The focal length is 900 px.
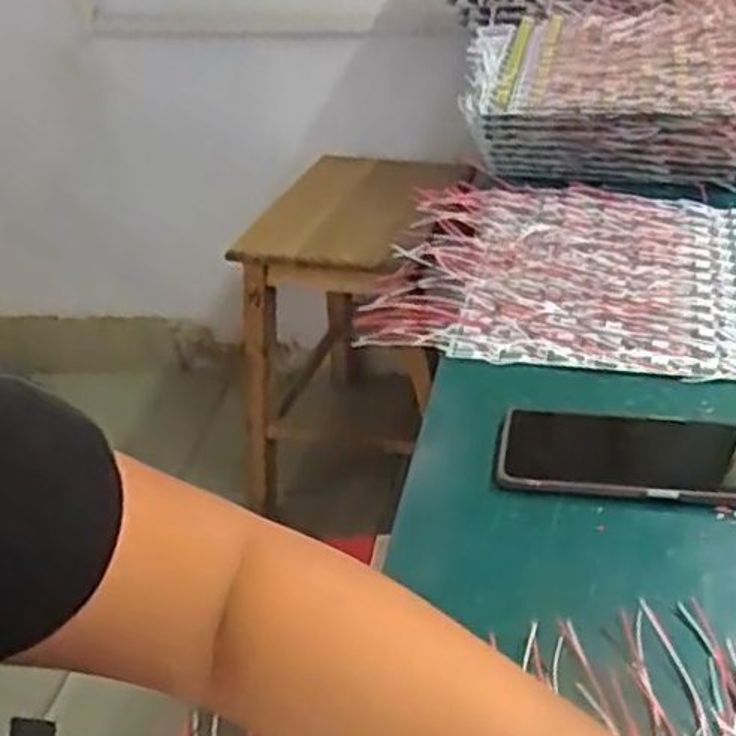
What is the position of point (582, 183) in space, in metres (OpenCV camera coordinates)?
(0.218, -0.181, 0.904)

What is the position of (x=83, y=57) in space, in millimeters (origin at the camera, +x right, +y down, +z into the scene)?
(-460, -513, 1767)

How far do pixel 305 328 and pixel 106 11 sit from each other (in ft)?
1.970

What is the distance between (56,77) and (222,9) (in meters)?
0.384

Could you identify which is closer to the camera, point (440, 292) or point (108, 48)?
point (440, 292)

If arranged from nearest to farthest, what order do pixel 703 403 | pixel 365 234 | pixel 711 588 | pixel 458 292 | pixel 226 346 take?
pixel 711 588 < pixel 703 403 < pixel 458 292 < pixel 365 234 < pixel 226 346

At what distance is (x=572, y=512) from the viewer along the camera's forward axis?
20.43 inches

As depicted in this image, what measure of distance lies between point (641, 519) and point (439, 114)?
1.035 meters

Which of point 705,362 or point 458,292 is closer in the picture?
point 705,362

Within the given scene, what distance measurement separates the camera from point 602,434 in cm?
57.0

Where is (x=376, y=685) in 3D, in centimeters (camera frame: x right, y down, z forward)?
(0.3, 11.2, 31.0)

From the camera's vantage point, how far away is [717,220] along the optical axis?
2.665 ft

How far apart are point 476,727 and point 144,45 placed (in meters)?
1.588

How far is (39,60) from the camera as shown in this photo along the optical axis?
180.9 cm

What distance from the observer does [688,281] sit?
0.714 metres

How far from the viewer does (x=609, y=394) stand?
2.015ft

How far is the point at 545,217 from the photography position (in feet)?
2.682

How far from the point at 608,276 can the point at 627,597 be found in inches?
13.67

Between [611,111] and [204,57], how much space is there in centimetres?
94.4

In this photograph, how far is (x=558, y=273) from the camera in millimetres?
735

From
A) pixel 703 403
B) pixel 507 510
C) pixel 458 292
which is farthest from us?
pixel 458 292

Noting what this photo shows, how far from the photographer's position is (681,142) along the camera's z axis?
33.95 inches

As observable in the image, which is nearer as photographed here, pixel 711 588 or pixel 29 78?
pixel 711 588
